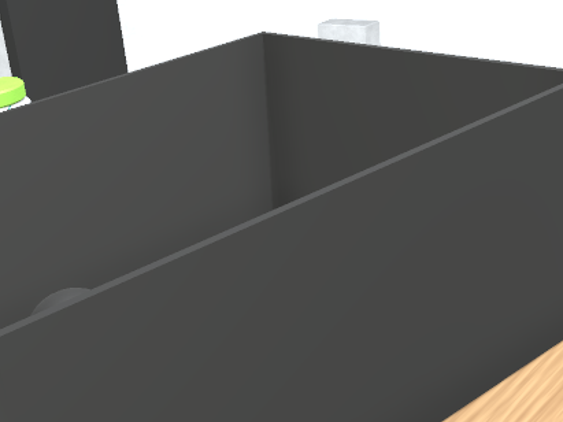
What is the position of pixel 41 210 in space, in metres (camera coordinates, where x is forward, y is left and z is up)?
(0.678, 0.178, 0.001)

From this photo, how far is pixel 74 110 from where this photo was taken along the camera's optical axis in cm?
67.7

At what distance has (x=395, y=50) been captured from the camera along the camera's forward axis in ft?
2.24

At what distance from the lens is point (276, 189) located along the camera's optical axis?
837 mm

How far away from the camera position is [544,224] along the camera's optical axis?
0.58 m

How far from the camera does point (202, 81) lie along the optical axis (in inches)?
29.61

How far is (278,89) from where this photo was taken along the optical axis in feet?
2.60

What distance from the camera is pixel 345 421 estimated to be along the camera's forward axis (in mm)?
496

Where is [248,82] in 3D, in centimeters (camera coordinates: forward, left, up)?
(78.6, 2.8, 10.8)

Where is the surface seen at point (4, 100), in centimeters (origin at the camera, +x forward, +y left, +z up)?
(78.9, 24.0, 9.6)

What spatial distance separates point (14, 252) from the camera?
2.199ft

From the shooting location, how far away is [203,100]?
2.485 feet
